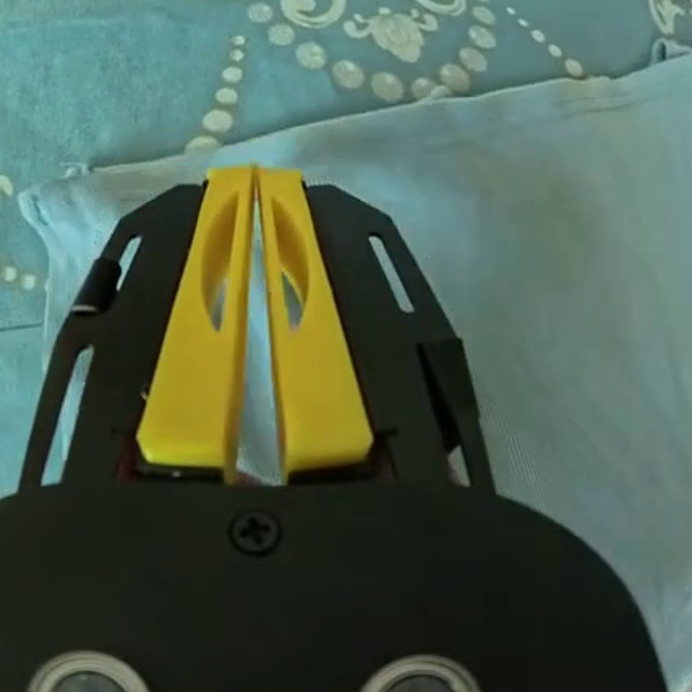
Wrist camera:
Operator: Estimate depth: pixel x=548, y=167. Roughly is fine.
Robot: 25 cm
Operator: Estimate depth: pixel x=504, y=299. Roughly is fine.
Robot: 24 cm
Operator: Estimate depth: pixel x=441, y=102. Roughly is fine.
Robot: 24 cm
